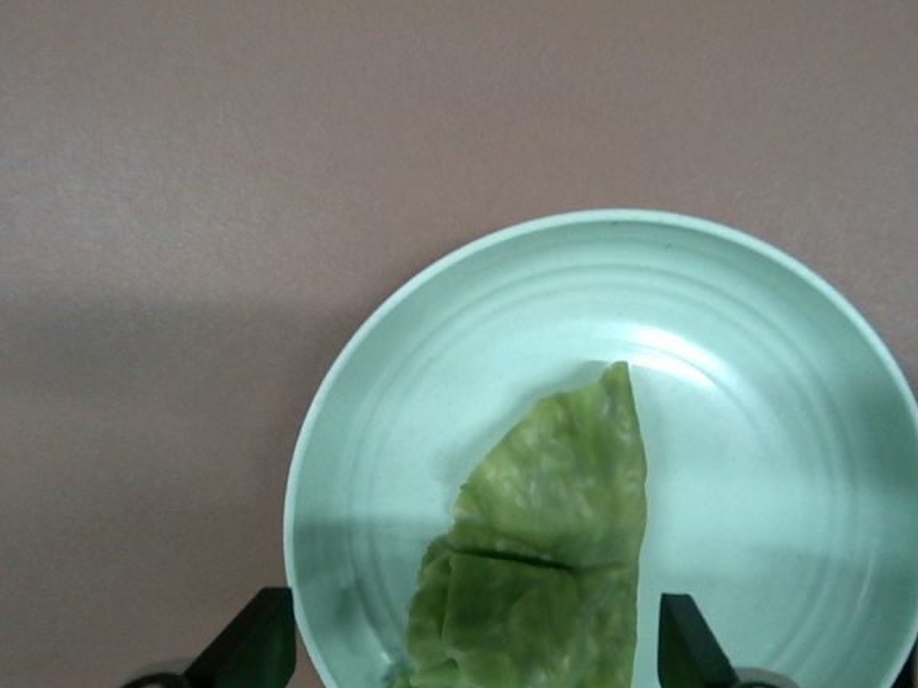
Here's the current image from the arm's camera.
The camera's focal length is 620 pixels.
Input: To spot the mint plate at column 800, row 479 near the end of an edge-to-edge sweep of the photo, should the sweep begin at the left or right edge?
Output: left
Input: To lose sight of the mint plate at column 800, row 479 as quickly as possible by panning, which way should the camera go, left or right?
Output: left
